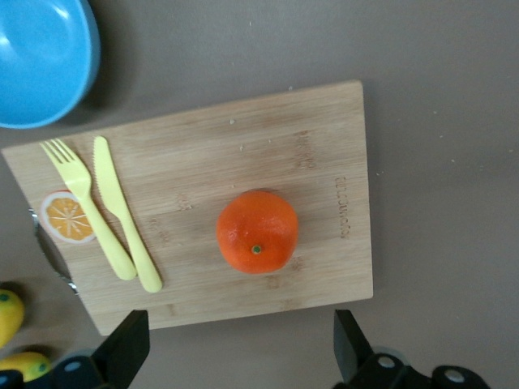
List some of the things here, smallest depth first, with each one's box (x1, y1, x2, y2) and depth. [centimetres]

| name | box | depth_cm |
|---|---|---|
| blue bowl | [0, 0, 101, 129] | 25.2 |
| orange tangerine | [216, 190, 298, 274] | 26.1 |
| yellow plastic fork | [40, 139, 136, 280] | 28.8 |
| wooden cutting board | [2, 82, 372, 335] | 29.5 |
| yellow plastic knife | [93, 136, 162, 293] | 29.5 |
| orange slice | [41, 190, 95, 244] | 30.7 |

